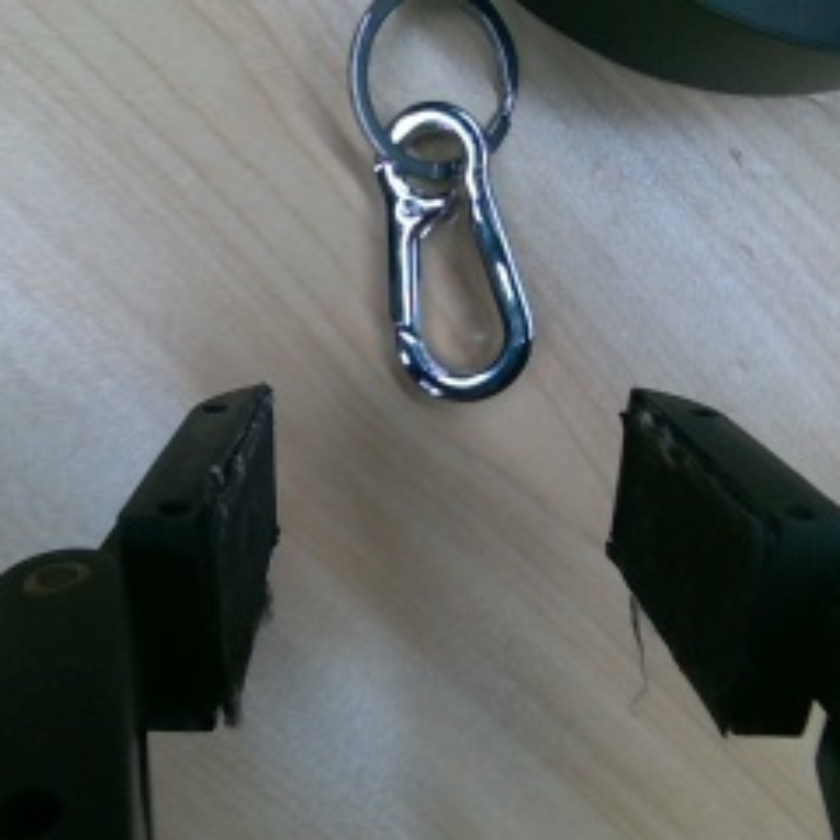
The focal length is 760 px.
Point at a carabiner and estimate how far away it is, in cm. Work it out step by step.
Pixel: (432, 117)
Endpoints: (389, 261), (506, 241)
Span in pixels = √((506 − 389)² + (261 − 241)²) = 119 px
Real span ≈ 2.0 cm
Distance = focal length × real span / span in pixels = 760 × 2.0 / 119 = 12.8 cm
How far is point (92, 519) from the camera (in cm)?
13.5
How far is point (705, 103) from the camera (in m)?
0.132
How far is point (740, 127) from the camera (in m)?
0.133
